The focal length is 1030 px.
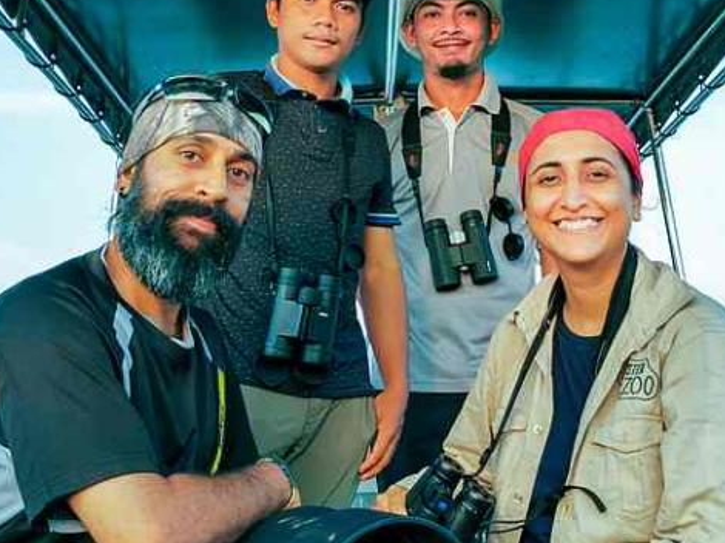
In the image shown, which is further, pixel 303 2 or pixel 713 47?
pixel 713 47

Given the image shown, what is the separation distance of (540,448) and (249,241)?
104 centimetres

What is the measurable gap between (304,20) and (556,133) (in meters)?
1.10

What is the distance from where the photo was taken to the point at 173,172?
1.84 m

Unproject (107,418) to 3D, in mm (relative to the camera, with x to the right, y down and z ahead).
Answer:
(-354, 203, 1472)

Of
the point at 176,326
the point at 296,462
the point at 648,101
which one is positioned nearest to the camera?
the point at 176,326

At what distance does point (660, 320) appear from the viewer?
73.0 inches

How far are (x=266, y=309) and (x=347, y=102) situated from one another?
64 cm

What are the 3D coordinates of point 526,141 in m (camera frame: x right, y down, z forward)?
(0.34, -0.27, 2.08)

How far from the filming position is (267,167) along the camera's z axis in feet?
8.98

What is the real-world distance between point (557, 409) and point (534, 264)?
1144mm

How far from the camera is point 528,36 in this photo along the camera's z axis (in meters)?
5.73

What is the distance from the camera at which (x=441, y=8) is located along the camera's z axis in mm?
3101

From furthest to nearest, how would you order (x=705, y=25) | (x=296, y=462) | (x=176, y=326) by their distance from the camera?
(x=705, y=25) → (x=296, y=462) → (x=176, y=326)

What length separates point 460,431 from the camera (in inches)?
88.7

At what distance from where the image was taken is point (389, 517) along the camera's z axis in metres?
1.30

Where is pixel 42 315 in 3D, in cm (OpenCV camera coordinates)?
(-47, 6, 155)

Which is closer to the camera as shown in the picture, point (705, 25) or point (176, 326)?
point (176, 326)

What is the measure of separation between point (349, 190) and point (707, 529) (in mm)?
1410

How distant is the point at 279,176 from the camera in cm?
273

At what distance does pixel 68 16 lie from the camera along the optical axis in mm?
5330

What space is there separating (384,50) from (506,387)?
3960 mm

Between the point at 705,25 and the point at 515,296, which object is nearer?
the point at 515,296
